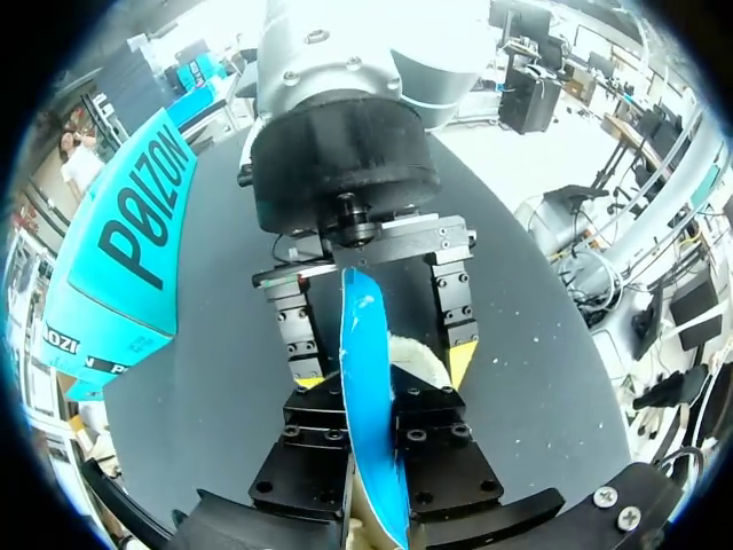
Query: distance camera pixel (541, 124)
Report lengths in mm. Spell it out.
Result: One thousand three hundred forty-two millimetres
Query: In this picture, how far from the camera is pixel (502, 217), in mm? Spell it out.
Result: Two hundred twenty-eight millimetres
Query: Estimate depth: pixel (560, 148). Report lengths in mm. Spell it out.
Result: One thousand four hundred fifty-four millimetres
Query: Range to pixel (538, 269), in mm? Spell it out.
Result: One hundred ninety-nine millimetres
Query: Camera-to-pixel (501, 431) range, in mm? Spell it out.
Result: One hundred forty-three millimetres
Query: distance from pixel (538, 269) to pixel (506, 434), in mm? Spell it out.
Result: One hundred fifty-six millimetres
